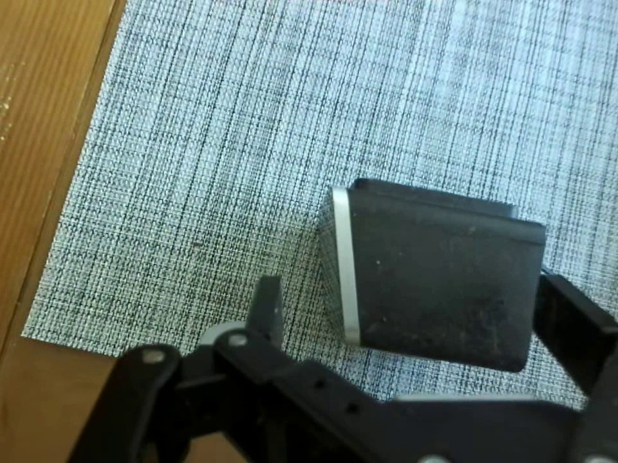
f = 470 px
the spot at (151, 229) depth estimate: 0.263 metres
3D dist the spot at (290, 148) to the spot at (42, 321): 0.163 metres
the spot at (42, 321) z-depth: 0.254 metres
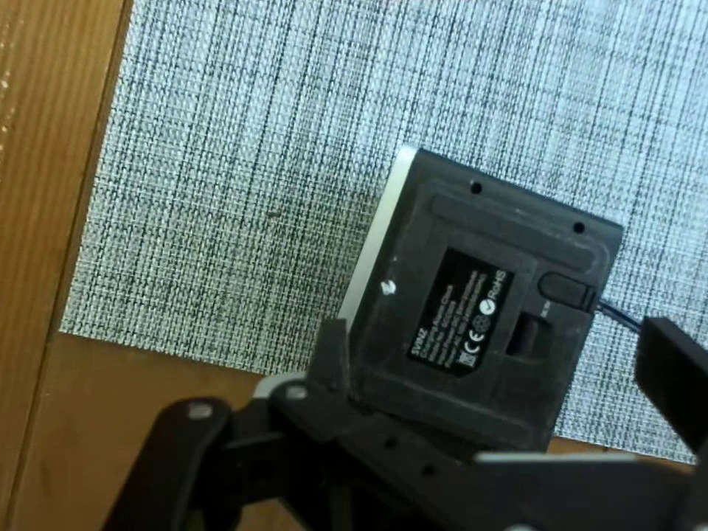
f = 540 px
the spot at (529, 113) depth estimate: 0.235 metres
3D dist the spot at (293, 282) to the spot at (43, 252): 0.104 metres
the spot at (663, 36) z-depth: 0.234 metres
